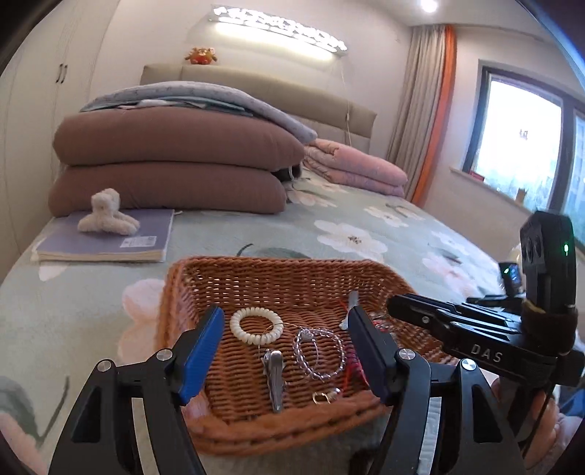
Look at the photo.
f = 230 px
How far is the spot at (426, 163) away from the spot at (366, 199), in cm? 122.2 cm
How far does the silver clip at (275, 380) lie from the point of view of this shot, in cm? 16.9 cm
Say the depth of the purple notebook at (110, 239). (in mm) 289 mm
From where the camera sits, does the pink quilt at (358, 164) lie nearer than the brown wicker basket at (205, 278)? Nope
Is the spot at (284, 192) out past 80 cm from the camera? Nope
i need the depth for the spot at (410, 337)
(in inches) 9.4 in
